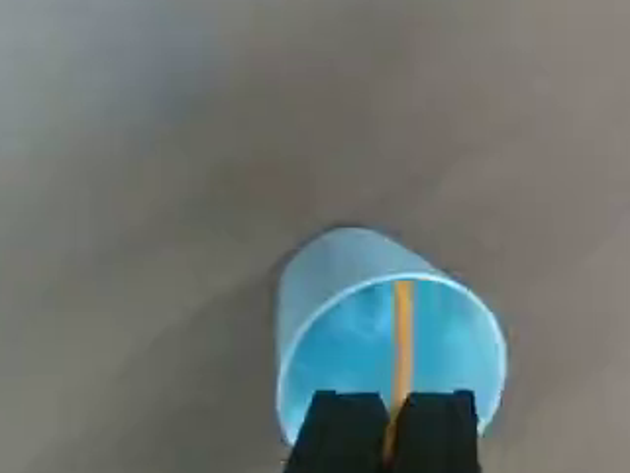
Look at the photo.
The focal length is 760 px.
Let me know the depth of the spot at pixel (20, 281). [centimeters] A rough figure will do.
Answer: The spot at pixel (20, 281) sits about 30 cm away.
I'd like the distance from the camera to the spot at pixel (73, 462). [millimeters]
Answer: That's 335 mm.
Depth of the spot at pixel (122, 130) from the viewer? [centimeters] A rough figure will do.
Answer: 29 cm from the camera.
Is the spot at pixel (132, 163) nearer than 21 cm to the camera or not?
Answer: No.
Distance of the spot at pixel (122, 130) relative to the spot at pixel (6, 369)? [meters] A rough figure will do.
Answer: It's about 0.10 m.
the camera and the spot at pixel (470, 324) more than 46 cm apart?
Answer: No.
